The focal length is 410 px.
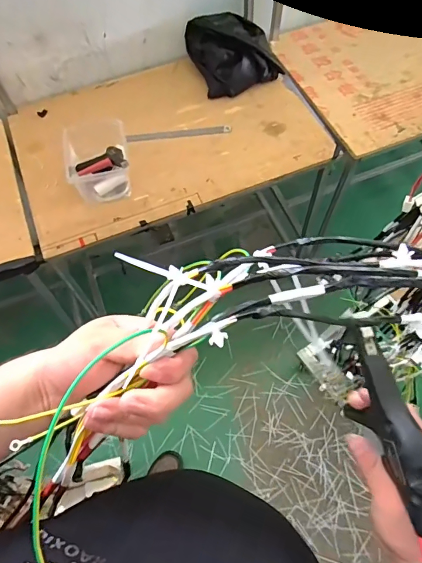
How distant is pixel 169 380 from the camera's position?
29.2 centimetres

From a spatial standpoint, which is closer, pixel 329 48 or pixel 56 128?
pixel 56 128

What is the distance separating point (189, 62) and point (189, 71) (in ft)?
0.108

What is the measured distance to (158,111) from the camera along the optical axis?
4.175ft

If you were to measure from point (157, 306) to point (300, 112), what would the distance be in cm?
109.2

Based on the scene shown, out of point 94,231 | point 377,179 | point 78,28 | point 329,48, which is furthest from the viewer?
point 377,179

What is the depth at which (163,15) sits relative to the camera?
1259mm

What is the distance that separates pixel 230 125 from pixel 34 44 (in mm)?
615

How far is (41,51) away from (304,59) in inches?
32.54

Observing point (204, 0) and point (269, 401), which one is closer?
point (204, 0)

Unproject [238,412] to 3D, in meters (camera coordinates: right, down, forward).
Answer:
(0.099, 0.479, 1.492)

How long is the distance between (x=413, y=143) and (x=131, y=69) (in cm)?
109.5

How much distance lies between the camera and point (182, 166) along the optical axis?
1146mm

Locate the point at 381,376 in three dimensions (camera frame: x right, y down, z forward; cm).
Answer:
(14.7, 8.2, 35.2)

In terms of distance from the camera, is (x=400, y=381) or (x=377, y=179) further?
(x=377, y=179)

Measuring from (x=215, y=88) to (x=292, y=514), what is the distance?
4.529 feet

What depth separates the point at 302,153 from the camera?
114.9 cm

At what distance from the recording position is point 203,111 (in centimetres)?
126.4

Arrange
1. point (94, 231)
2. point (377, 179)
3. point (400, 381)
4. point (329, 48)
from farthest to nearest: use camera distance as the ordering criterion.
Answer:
1. point (377, 179)
2. point (329, 48)
3. point (94, 231)
4. point (400, 381)

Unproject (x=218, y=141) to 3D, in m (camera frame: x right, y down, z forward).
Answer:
(0.023, -0.408, 1.192)

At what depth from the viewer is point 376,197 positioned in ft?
7.114

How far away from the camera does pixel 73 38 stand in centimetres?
121.1

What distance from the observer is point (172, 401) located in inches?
11.71
